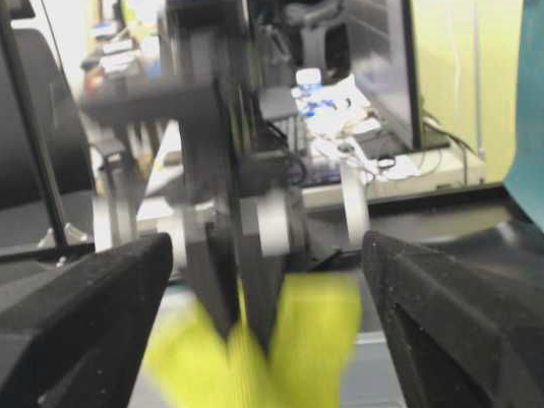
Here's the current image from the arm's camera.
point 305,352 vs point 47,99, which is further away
Point 47,99
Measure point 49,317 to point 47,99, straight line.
1.548 m
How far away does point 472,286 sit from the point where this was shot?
0.106 m
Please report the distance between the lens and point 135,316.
0.132 m
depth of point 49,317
0.091 m
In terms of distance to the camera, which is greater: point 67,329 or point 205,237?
Point 205,237
